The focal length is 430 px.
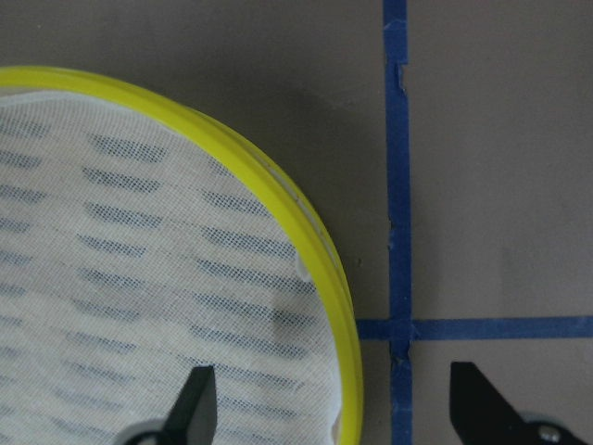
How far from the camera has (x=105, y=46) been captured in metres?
0.193

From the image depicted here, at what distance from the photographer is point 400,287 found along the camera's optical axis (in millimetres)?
196

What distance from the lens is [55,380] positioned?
0.187m

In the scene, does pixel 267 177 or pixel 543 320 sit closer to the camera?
pixel 267 177

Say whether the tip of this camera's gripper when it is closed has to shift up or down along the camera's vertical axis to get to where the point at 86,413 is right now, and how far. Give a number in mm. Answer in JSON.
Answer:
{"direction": "down", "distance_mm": 26}

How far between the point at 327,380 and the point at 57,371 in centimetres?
11.7

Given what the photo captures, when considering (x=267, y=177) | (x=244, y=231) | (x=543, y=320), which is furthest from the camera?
(x=543, y=320)

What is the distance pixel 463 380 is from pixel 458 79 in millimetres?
122

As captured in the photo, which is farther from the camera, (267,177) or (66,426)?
(66,426)

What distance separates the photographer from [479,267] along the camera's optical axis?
7.57 inches

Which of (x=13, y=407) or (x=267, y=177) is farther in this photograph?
(x=13, y=407)

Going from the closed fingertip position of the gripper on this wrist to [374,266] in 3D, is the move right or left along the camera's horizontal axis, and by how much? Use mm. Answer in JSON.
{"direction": "right", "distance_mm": 23}

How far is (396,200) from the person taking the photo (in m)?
0.191

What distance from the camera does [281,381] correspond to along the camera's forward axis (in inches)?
6.99

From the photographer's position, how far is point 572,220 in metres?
0.187

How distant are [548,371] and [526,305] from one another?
33mm

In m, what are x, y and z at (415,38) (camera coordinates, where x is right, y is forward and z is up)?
(0.050, 0.183, 0.078)

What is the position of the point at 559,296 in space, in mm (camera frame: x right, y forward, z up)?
(116, 191, -33)

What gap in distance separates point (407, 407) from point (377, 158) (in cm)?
11.7

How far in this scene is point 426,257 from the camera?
0.634 ft

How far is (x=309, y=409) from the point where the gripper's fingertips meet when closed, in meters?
0.026

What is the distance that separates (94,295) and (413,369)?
14.5 cm

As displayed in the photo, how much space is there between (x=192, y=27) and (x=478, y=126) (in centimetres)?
13.2

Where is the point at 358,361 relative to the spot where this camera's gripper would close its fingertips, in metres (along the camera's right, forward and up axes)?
(0.008, -0.020, 0.013)

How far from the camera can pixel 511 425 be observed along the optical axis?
110mm

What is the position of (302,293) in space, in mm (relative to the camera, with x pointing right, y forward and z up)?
(2, 171, -28)

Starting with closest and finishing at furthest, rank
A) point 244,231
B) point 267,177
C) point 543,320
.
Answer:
point 267,177 < point 244,231 < point 543,320
